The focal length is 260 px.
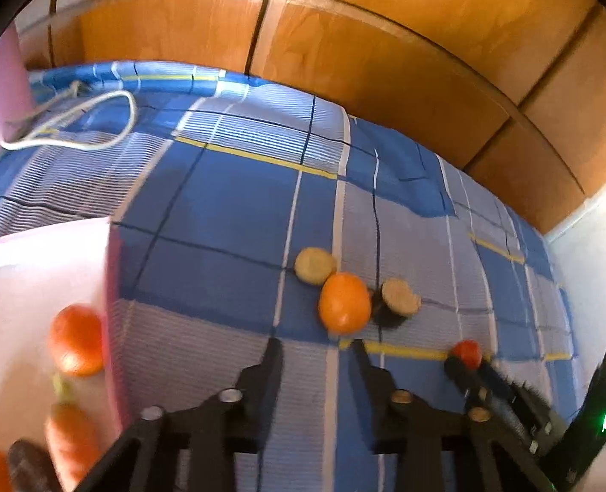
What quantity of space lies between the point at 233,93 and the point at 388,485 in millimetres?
430

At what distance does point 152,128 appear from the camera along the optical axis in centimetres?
21.8

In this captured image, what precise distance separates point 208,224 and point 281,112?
174 millimetres

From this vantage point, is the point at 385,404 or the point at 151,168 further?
the point at 151,168

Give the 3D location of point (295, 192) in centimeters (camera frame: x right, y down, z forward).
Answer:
(-0.6, -4.7, 22.8)

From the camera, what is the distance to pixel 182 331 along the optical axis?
0.456 feet

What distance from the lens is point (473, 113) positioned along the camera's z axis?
11.94 inches

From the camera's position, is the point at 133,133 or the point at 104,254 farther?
the point at 133,133

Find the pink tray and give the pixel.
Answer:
(38,257)

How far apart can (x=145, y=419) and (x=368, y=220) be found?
22.3 centimetres

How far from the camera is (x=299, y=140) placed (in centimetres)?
25.4

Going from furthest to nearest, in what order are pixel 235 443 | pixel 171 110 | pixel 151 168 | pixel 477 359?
pixel 171 110, pixel 151 168, pixel 477 359, pixel 235 443

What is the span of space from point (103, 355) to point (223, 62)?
360 millimetres

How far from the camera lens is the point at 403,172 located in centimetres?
28.9

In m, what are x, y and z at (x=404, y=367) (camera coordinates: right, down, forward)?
(0.076, 0.089, 0.170)

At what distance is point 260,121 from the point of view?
257 millimetres

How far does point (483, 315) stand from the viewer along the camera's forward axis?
0.208 m

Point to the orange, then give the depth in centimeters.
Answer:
[344,301], 15.5 centimeters

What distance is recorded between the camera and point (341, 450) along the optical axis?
12.4cm
